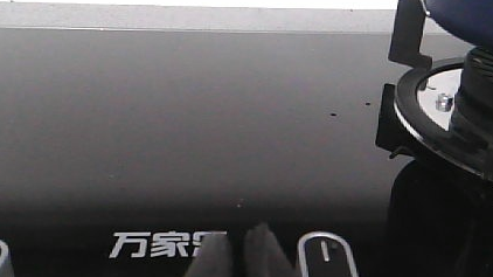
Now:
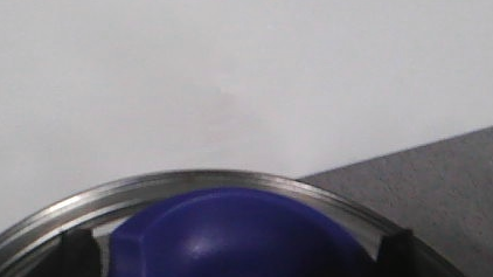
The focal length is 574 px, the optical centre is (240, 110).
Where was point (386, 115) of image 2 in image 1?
out of view
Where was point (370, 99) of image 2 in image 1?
out of view
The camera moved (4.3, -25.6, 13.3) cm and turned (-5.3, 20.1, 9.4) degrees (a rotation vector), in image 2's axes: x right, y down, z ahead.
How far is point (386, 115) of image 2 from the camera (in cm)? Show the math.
Match in image 1: out of view, so can't triangulate
Depth by eye ≈ 53.0 cm
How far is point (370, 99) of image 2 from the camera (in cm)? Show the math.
Match in image 1: out of view, so can't triangulate
Depth by eye ≈ 51.0 cm
